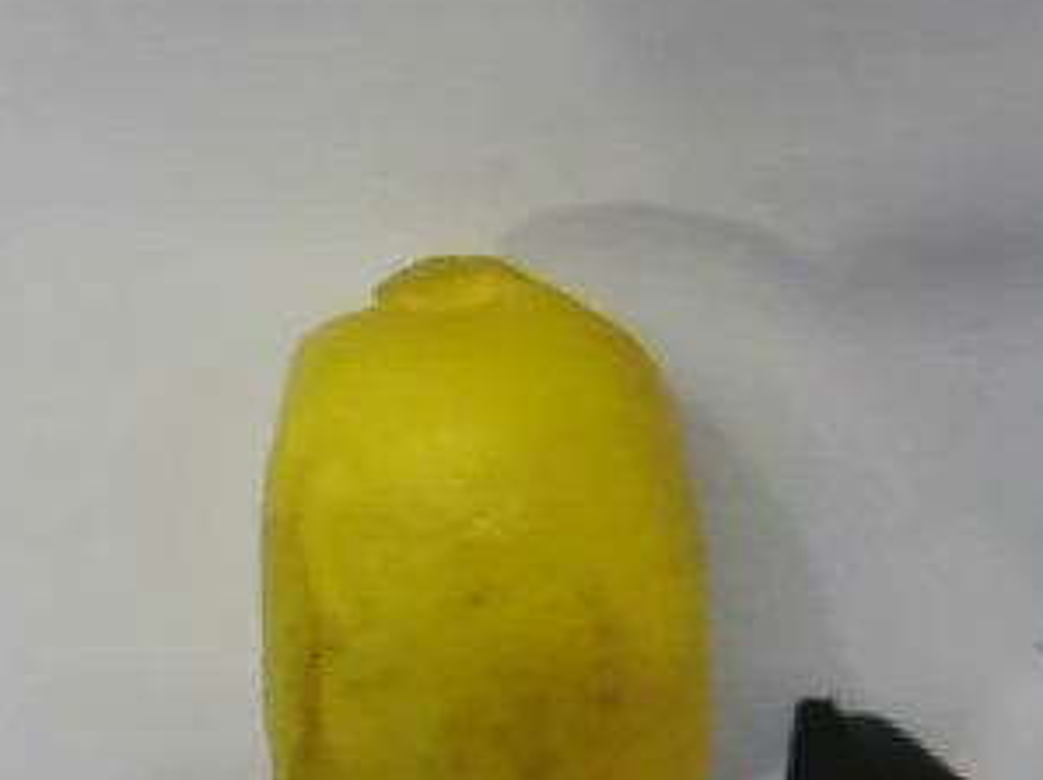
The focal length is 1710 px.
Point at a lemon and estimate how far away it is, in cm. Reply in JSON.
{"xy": [488, 624], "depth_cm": 14.2}
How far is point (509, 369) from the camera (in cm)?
14.5
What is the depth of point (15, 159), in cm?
17.8
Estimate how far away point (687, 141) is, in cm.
17.6
